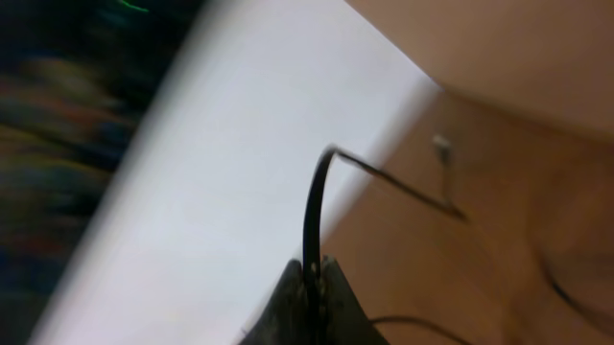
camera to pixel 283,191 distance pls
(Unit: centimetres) About 60.7 cm
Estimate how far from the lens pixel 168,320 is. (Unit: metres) About 0.639 m
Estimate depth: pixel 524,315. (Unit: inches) About 14.1 in
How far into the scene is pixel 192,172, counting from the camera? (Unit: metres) About 0.537 m
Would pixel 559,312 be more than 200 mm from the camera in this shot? Yes
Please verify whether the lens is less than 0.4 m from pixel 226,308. No
